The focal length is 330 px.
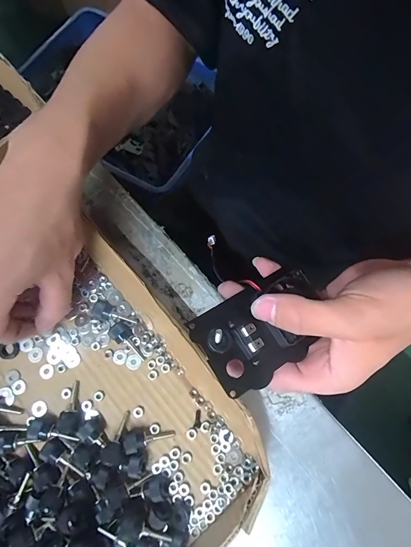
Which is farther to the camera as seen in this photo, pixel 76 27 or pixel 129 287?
pixel 76 27

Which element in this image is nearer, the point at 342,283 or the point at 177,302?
the point at 342,283

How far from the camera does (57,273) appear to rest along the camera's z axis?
0.231 meters

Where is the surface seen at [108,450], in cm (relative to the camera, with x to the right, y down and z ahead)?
(-6.8, 12.5, 23.2)

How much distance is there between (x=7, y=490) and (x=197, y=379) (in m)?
0.150

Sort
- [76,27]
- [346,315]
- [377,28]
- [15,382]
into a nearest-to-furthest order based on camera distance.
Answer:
[346,315]
[377,28]
[15,382]
[76,27]

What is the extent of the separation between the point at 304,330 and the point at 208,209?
285mm

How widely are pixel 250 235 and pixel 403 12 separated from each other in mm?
254

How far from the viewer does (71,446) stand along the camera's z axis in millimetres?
239

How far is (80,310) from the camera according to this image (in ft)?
0.897

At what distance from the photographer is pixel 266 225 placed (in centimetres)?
39.8

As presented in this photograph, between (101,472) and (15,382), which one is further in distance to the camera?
(15,382)

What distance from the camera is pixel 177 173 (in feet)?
2.744

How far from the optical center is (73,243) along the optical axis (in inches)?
9.28

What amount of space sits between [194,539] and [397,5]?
374 millimetres

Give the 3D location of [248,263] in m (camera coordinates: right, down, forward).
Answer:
(0.059, -0.014, 0.450)

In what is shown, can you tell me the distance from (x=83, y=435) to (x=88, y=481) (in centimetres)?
3.1

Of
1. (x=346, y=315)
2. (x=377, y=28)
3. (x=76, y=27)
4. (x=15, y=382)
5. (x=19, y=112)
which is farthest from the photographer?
(x=76, y=27)

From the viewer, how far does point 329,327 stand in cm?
17.9

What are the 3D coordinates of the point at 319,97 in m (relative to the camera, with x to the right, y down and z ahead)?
(0.084, -0.129, 0.240)

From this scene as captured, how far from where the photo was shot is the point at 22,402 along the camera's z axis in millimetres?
256

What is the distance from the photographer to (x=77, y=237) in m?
0.238

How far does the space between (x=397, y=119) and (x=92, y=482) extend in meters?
0.337
